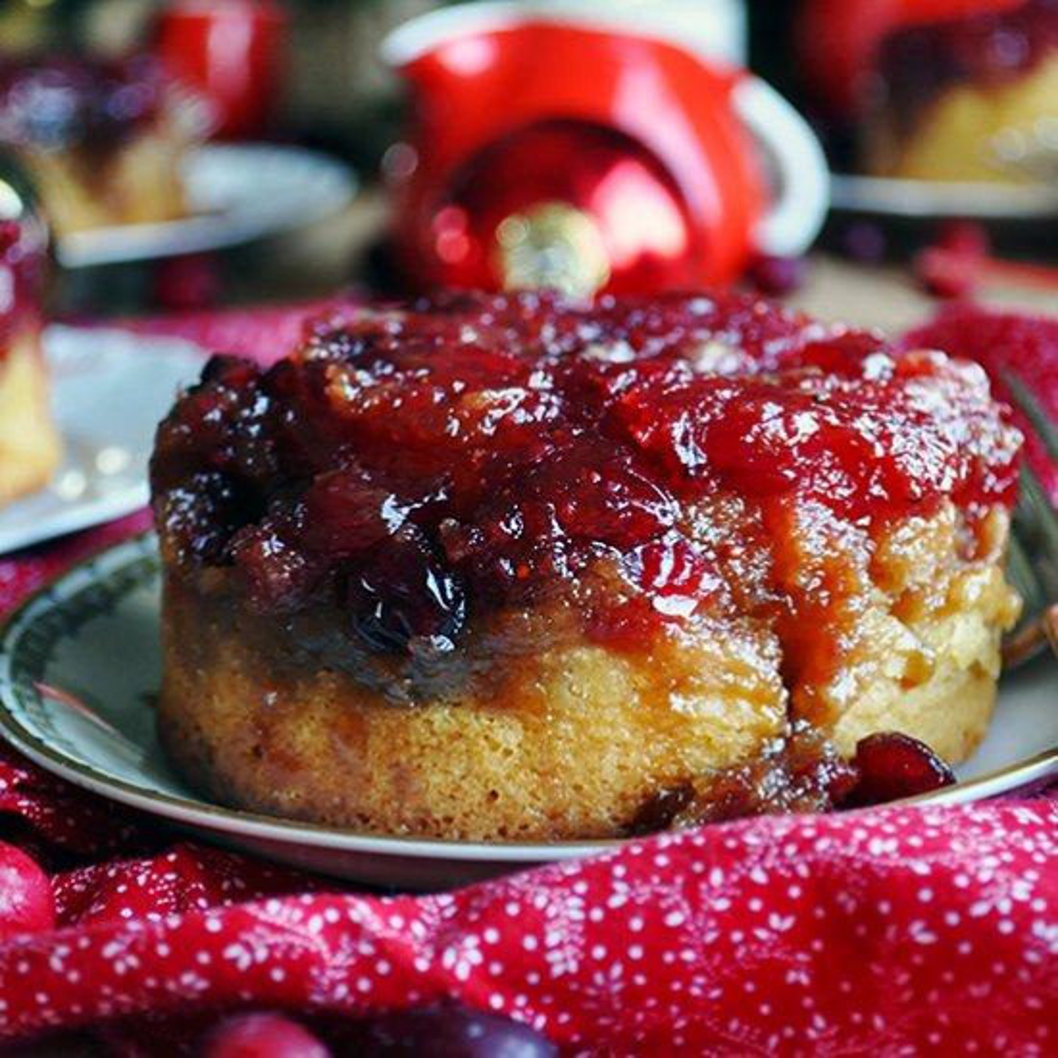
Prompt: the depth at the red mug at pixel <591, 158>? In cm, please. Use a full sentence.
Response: The depth of the red mug at pixel <591, 158> is 64.4 cm.

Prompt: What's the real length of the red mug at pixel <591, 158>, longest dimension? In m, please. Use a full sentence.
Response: Lengthwise, the red mug at pixel <591, 158> comes in at around 0.098 m.

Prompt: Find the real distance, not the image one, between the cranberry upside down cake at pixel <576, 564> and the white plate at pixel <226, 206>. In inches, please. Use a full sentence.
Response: distance from the cranberry upside down cake at pixel <576, 564> to the white plate at pixel <226, 206> is roughly 16.2 in

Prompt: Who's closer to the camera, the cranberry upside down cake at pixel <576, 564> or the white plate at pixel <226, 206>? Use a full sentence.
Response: Of the cranberry upside down cake at pixel <576, 564> and the white plate at pixel <226, 206>, the lower depth value goes to the cranberry upside down cake.

